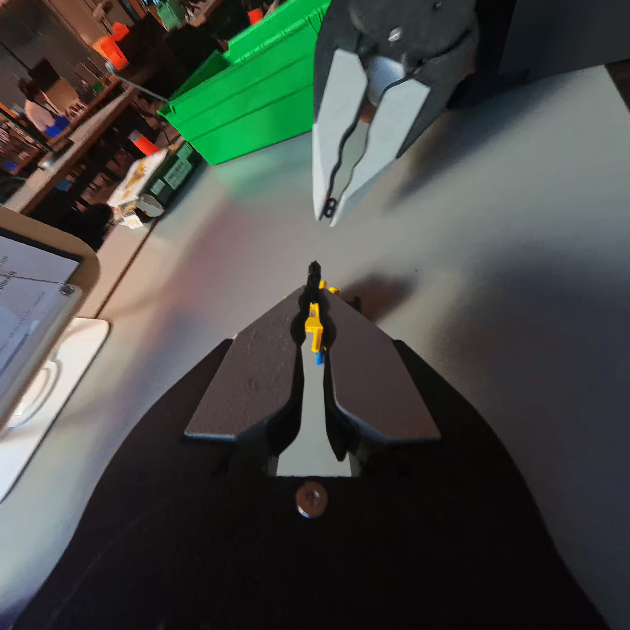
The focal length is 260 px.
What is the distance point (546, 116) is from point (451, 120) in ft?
0.26

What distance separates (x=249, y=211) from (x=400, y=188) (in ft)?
0.65

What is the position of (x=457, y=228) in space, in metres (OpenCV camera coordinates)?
(0.108, -0.065, 0.199)

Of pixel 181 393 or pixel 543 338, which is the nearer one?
pixel 181 393

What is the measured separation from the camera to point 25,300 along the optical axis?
27.5 cm

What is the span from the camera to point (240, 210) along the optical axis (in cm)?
36.3

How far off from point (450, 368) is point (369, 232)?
0.448 ft

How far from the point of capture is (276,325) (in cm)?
10.3

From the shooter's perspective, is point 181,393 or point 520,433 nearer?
point 181,393

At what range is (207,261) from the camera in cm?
33.6

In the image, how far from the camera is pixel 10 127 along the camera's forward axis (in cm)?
381.9

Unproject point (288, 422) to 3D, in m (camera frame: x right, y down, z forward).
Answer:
(-0.007, 0.029, 0.071)

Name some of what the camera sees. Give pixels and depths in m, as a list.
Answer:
- picture sheet (30,289): 0.281 m
- white tray (51,375): 0.354 m
- grey table (477,306): 0.166 m
- green bin (255,95): 0.354 m

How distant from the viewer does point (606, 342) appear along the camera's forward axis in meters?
0.13

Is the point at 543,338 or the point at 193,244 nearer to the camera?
the point at 543,338

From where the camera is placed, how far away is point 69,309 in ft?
0.95

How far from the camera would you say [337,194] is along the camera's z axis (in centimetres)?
28.3

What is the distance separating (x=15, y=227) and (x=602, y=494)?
1.700ft
